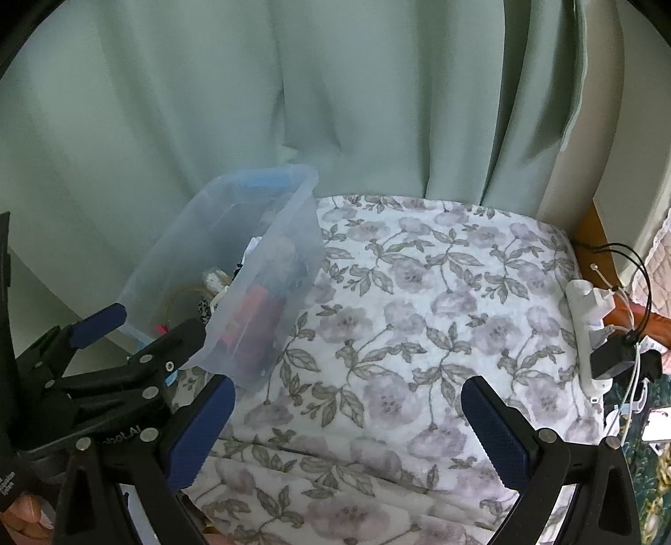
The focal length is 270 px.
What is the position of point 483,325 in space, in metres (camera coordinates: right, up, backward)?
(0.201, -0.070, -0.328)

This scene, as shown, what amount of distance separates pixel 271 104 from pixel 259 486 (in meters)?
0.570

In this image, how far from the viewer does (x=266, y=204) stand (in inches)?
17.33

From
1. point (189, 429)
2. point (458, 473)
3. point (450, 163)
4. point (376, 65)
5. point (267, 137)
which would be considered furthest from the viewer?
point (267, 137)

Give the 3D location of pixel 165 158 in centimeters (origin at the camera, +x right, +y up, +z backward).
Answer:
(-28.8, 19.9, -37.0)

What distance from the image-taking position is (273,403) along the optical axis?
319 millimetres

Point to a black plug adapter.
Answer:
[613, 357]

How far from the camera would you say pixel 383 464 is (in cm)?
23.6

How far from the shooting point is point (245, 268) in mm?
255

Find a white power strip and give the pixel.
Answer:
(584, 329)

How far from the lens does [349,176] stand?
1.679 ft

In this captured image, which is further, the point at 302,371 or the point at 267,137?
the point at 267,137

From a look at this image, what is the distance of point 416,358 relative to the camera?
322 mm

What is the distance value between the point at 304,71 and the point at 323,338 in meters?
0.409

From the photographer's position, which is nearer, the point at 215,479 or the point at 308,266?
the point at 215,479

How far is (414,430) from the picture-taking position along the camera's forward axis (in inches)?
10.42

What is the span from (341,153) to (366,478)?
19.67 inches

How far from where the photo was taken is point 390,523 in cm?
16.8

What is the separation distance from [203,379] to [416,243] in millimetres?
408
